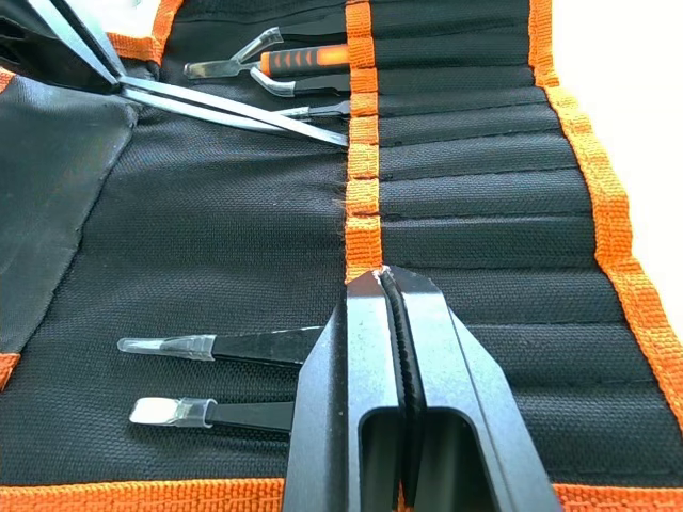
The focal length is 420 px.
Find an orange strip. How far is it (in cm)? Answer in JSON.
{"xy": [364, 232], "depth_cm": 12.2}
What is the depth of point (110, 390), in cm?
10.6
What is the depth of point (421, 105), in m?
0.153
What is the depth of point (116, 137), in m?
0.153
